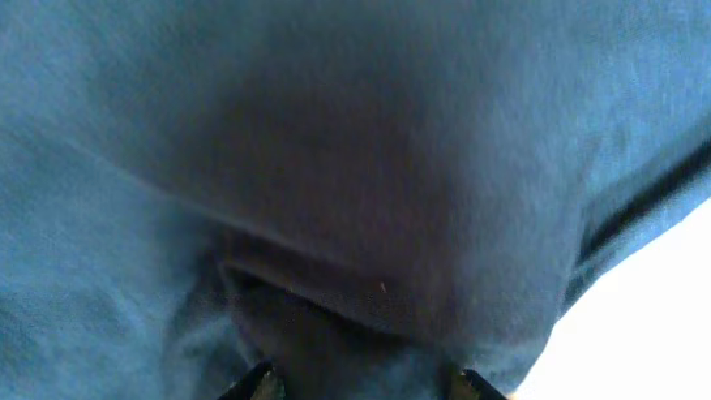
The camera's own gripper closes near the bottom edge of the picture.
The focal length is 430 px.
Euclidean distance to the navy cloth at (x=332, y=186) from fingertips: 0.045 m
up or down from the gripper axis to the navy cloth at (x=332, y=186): up
